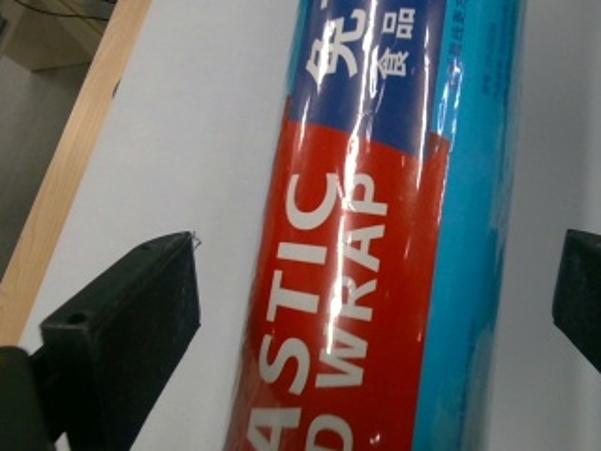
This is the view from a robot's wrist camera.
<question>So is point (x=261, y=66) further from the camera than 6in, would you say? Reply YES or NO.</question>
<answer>YES.</answer>
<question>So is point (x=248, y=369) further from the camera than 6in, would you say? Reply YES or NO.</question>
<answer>NO.</answer>
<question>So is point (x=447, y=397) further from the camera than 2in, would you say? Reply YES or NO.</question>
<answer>YES.</answer>
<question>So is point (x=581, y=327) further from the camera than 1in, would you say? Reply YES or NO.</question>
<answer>YES.</answer>
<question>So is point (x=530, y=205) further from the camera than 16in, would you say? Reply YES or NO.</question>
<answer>NO.</answer>
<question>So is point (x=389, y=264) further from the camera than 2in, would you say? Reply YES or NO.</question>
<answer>YES.</answer>
